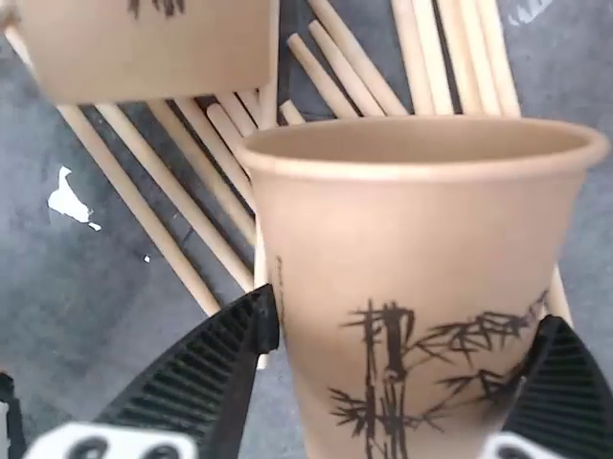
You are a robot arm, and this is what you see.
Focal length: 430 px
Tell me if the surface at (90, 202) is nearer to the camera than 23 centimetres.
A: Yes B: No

A

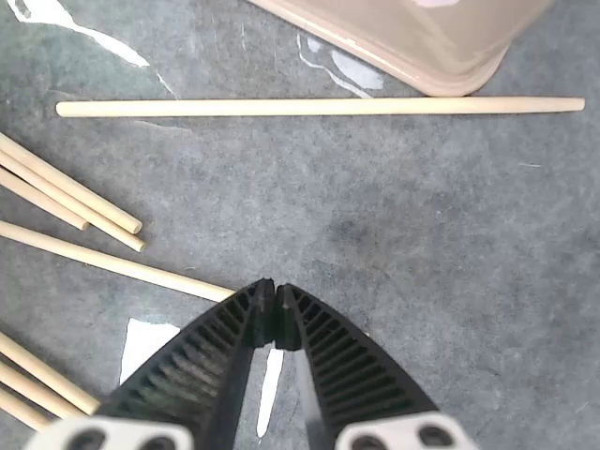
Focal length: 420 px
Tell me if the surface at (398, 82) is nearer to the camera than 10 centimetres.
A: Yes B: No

B

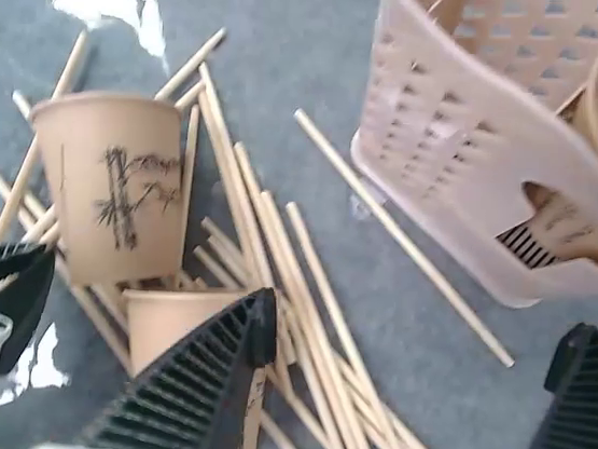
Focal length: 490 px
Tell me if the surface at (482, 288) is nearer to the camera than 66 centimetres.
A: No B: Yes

B

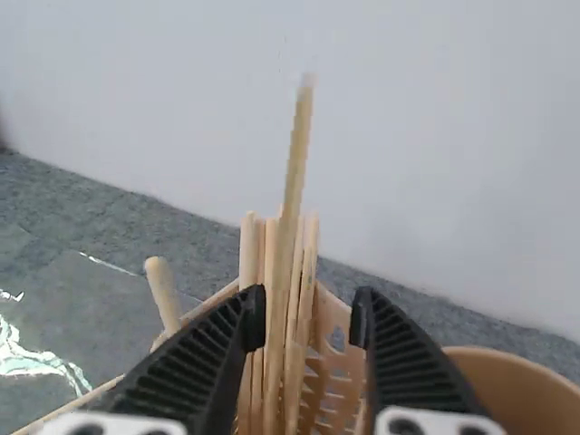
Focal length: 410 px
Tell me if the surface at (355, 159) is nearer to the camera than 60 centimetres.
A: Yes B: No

A

